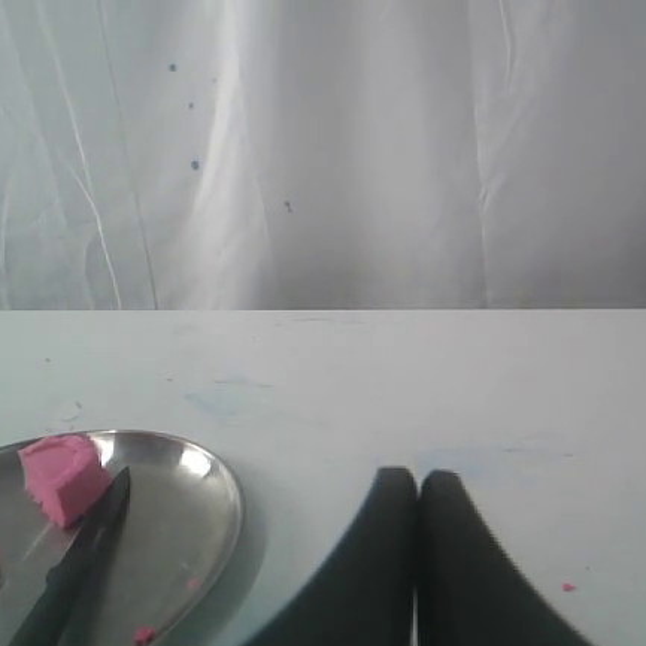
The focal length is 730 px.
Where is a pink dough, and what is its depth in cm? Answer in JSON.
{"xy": [64, 473], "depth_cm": 42.8}
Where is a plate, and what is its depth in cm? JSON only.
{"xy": [170, 555], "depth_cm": 39.1}
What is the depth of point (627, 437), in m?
0.47
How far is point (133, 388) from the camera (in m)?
0.60
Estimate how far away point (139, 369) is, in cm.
62.9
